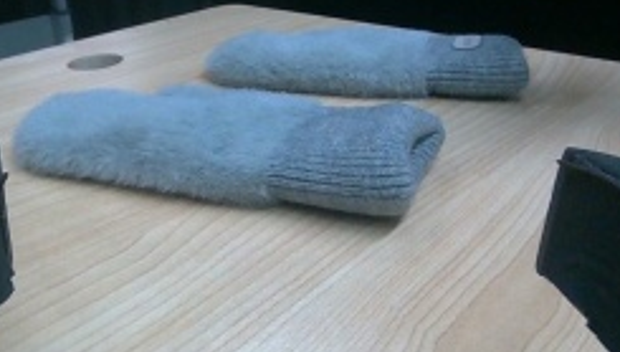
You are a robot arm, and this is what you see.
camera-nearest of pixel (456, 244) and pixel (525, 82): pixel (456, 244)
depth at pixel (62, 196): 26 cm
range to pixel (482, 208): 26 cm
